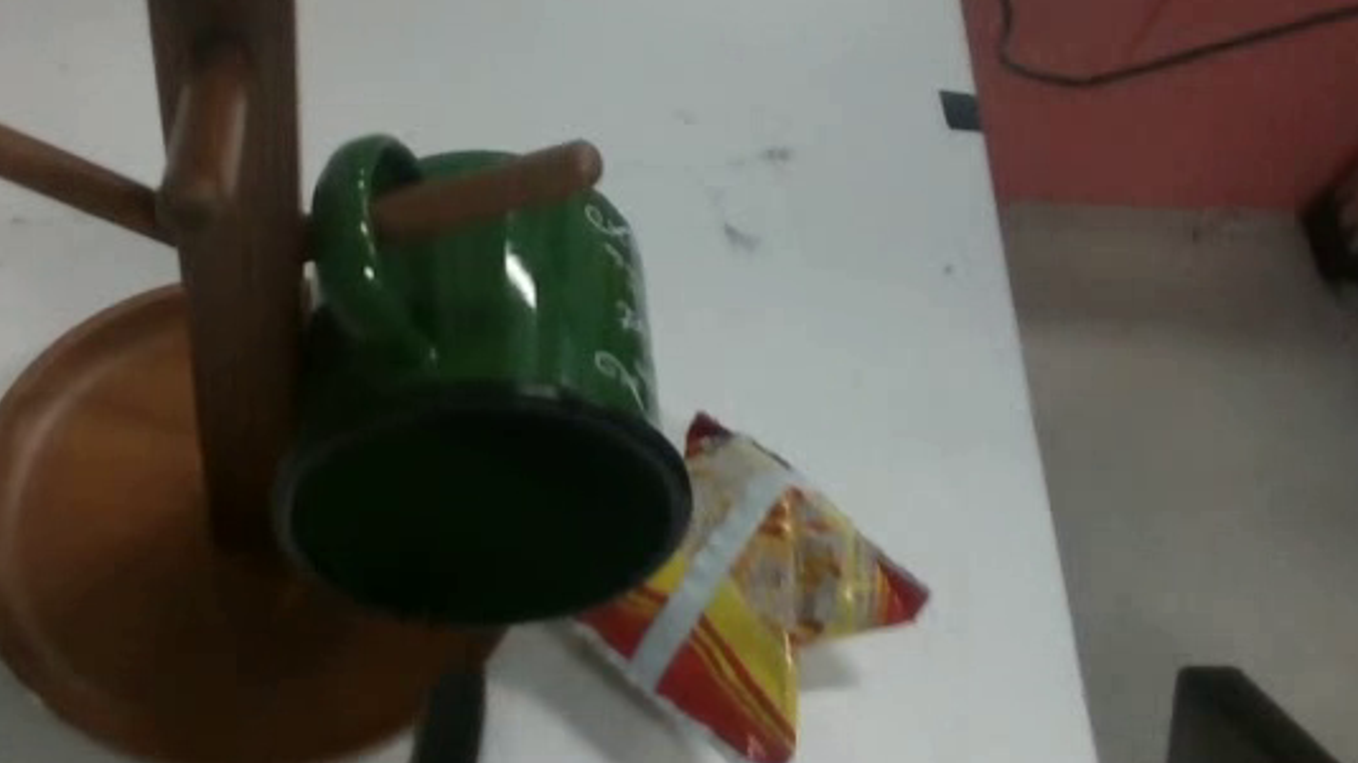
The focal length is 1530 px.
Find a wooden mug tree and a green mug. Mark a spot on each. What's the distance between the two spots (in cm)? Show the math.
Wooden mug tree: at (130, 581), depth ≈ 40.5 cm
Green mug: at (479, 474), depth ≈ 35.9 cm
Gap across the image ≈ 9.8 cm
Depth gap = 40.5 - 35.9 = 4.6 cm
Distance = sqrt(gap across the image^2 + depth gap^2) = sqrt(9.8^2 + 4.6^2) = 10.8 cm
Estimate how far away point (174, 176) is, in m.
0.201
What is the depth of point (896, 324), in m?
0.506
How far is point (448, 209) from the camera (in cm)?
29.8
